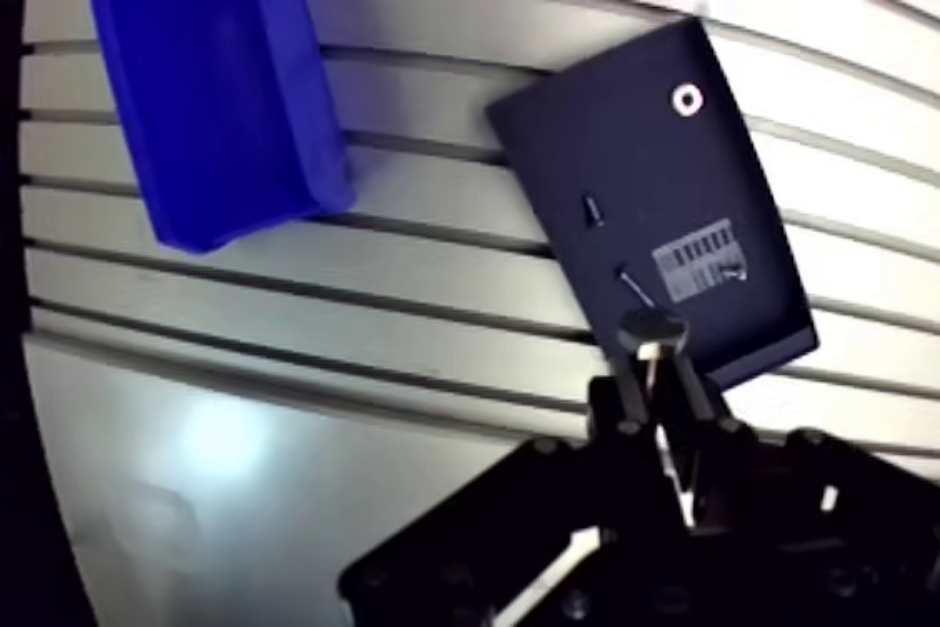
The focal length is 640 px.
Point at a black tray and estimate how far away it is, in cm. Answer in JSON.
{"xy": [569, 150], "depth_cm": 35.0}
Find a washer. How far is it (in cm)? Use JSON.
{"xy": [685, 99], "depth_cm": 33.9}
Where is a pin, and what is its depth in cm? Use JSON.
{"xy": [634, 285], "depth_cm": 37.4}
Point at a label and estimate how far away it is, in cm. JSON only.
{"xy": [702, 262], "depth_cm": 37.2}
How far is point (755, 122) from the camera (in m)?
0.35
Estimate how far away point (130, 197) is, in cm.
36.8
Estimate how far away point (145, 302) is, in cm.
39.4
